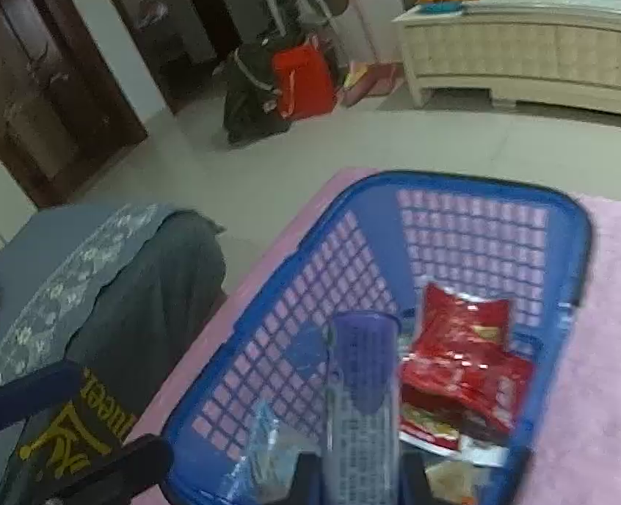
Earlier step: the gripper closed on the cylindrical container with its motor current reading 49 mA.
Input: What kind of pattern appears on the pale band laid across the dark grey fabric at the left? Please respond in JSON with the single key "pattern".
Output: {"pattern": "floral"}
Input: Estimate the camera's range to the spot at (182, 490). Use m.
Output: around 0.19 m
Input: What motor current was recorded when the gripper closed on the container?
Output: The recorded motor current was 49 mA.
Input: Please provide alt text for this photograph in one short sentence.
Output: A gripper holds a cylindrical container over a blue basket of packets on a pink surface.
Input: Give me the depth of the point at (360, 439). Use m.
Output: around 0.10 m
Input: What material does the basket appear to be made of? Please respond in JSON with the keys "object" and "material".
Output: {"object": "basket", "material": "plastic"}
